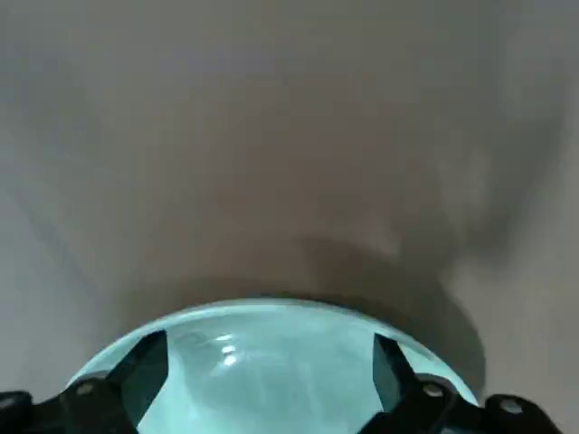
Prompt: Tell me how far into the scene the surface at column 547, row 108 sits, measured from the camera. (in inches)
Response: 4.7

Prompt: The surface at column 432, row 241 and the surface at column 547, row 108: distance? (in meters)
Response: 0.060

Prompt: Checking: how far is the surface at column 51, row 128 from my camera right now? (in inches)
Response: 4.7

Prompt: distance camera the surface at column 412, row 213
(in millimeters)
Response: 134

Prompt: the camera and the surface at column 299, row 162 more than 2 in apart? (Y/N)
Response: Y

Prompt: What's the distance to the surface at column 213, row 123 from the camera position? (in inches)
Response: 4.7

